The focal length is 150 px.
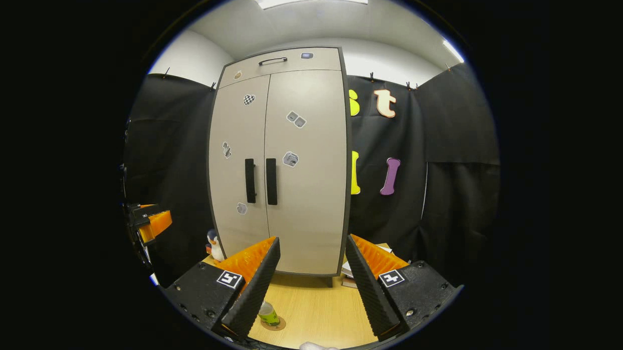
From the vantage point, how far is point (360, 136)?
96.6 cm

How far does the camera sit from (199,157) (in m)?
0.860

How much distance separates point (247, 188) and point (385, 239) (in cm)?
111.9

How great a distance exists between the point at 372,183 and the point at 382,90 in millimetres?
870

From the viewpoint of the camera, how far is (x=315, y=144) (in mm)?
425

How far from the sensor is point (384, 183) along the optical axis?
98.2 cm

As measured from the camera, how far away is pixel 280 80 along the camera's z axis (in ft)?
1.329

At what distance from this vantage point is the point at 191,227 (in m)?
0.779

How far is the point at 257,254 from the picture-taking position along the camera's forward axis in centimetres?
10.5

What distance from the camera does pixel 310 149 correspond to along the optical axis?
427mm

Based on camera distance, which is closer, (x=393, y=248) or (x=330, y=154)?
(x=330, y=154)

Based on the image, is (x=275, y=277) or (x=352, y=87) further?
(x=352, y=87)

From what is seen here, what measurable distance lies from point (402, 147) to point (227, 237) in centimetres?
122.5

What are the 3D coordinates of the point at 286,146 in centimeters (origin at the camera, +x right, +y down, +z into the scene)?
(-7.2, -9.4, 42.9)

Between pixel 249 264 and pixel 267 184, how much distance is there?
0.357 meters

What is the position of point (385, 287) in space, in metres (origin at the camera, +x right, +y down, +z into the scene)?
(0.043, 0.070, 0.052)

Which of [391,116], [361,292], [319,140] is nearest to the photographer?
[361,292]

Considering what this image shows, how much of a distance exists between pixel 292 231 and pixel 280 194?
140 mm

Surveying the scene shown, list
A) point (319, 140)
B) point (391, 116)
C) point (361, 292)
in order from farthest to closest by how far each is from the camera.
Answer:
point (391, 116), point (319, 140), point (361, 292)

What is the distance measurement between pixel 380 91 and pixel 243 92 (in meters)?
1.025

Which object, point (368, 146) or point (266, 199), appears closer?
point (266, 199)

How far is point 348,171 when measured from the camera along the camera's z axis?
43.2 centimetres

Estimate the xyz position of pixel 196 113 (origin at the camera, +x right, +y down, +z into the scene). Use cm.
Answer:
(-83.7, -54.2, 74.4)
